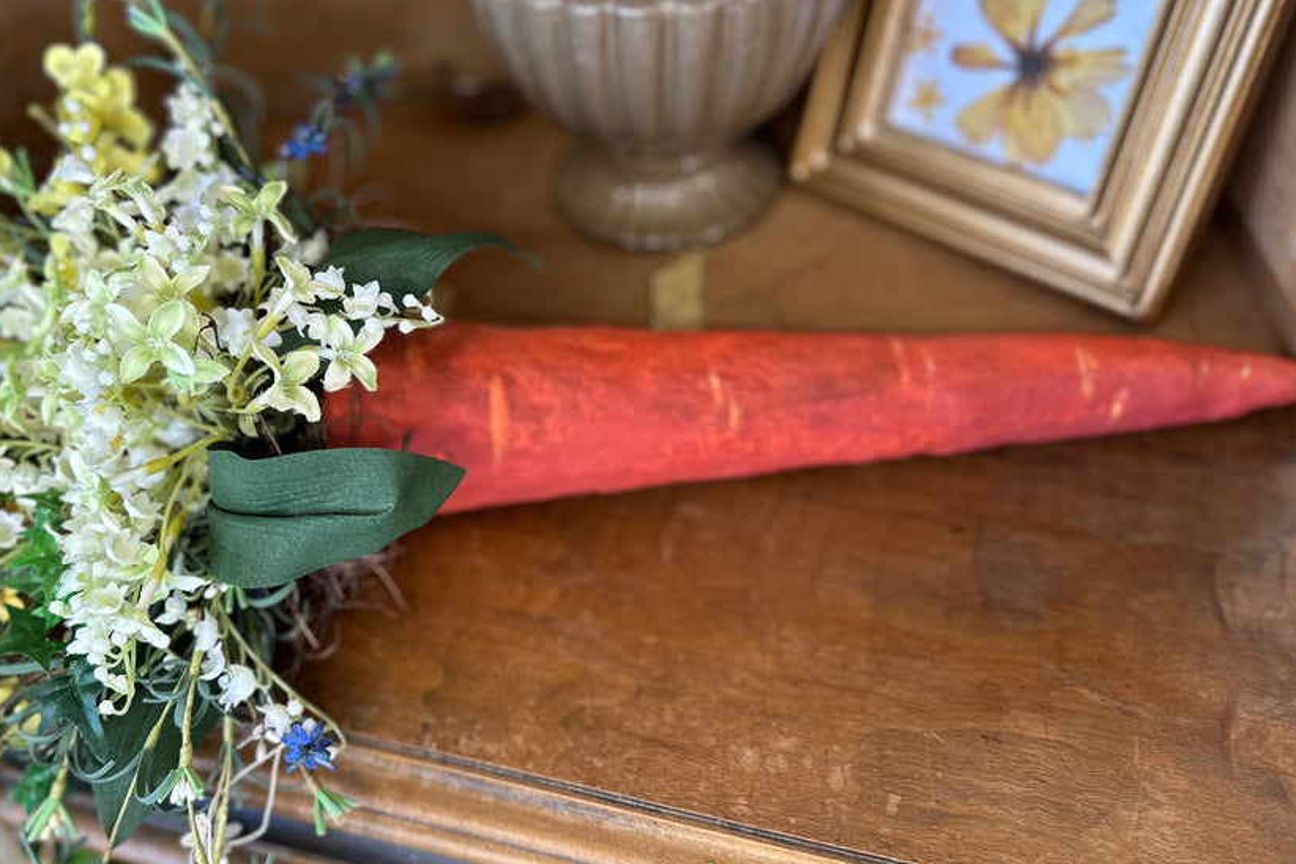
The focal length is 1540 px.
**What depth would a depth sensor at the camera report for the yellow flower at (x=1041, y=68), in cm? Roughly is fine.**
Approximately 59 centimetres

**For this image, determine the depth of the white flower cluster at (x=150, y=390). Answer in cm. Roughly is fine.**
Approximately 48 centimetres

**What depth would a depth sensor at the camera report for the green fabric leaf at (x=316, y=510), in cm? Roughly is fine.**
Approximately 44 centimetres

